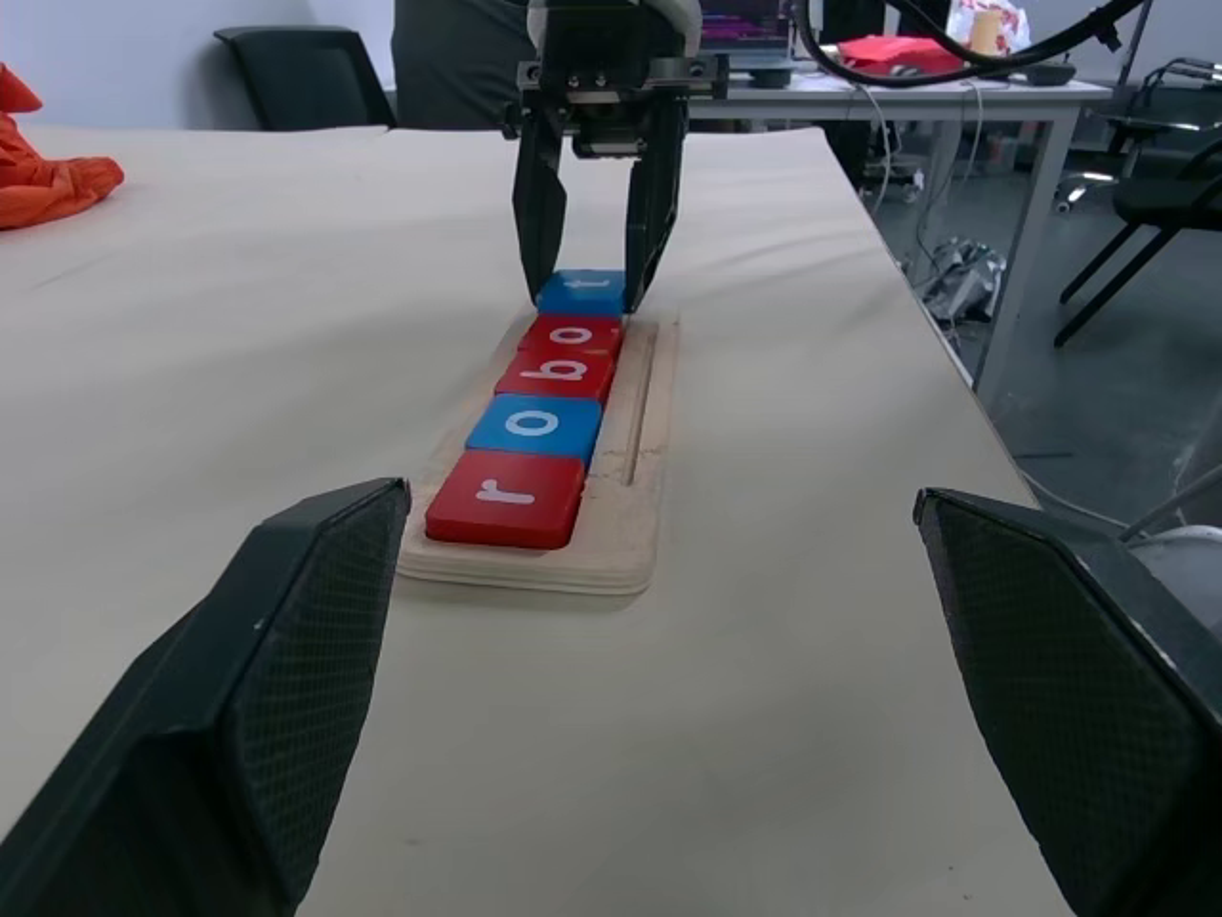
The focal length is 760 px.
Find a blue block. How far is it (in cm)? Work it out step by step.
Pixel: (531, 425)
Edge pixels: (482, 416), (597, 433)
Size in the image = √((597 − 482)² + (433 − 416)²) = 116 px
Real size ≈ 3.2 cm
Depth = focal length × real size / size in the image = 760 × 3.2 / 116 = 21.0 cm
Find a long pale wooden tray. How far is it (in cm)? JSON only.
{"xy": [608, 558], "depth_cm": 16.0}
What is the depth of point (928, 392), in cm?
24.2
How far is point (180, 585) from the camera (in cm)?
16.2
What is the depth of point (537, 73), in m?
0.263
